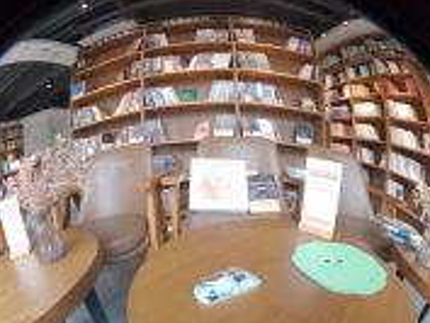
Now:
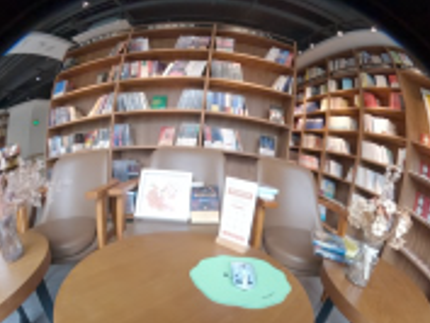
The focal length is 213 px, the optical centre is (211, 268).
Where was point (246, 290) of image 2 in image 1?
[353, 276]
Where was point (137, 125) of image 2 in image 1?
[168, 120]
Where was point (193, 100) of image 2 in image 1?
[224, 92]
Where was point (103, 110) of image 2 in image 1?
[130, 107]
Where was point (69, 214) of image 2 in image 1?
[110, 212]
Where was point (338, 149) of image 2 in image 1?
[368, 135]
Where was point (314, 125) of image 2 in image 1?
[340, 112]
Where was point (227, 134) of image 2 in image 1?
[264, 124]
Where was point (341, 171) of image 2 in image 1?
[373, 157]
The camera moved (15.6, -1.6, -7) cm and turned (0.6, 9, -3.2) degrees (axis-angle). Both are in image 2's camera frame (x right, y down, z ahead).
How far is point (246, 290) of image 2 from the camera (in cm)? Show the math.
Same point in image 1: (353, 276)
Lens distortion: too large to triangulate
Depth by eye ≈ 49.7 cm
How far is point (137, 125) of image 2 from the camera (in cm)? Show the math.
Same point in image 1: (168, 120)
Lens distortion: too large to triangulate
Depth by eye ≈ 179.4 cm
